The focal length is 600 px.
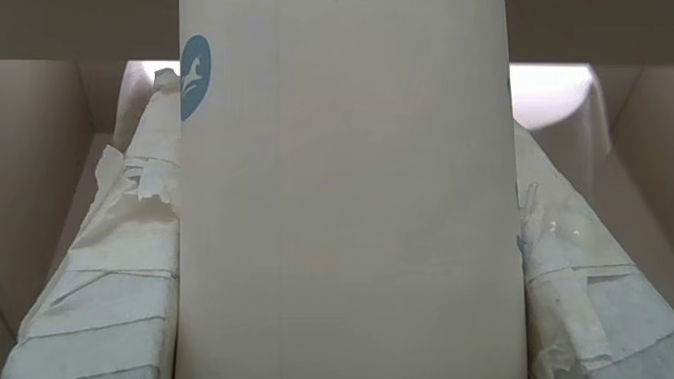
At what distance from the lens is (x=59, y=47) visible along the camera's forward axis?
0.386 m

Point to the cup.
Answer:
(343,180)

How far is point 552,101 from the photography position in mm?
633

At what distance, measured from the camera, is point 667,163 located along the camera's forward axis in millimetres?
852

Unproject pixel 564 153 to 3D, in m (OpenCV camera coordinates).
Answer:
(0.237, -0.039, 0.649)

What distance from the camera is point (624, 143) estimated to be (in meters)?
0.951

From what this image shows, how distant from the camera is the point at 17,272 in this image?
2.129 feet

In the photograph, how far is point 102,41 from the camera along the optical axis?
38.5 centimetres

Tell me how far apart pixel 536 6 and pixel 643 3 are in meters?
0.070

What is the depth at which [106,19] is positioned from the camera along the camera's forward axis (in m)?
0.373

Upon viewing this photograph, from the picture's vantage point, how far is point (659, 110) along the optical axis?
0.863m

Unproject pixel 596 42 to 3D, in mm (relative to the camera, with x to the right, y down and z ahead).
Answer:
(175, -100, 417)

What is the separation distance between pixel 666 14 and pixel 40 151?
650 millimetres
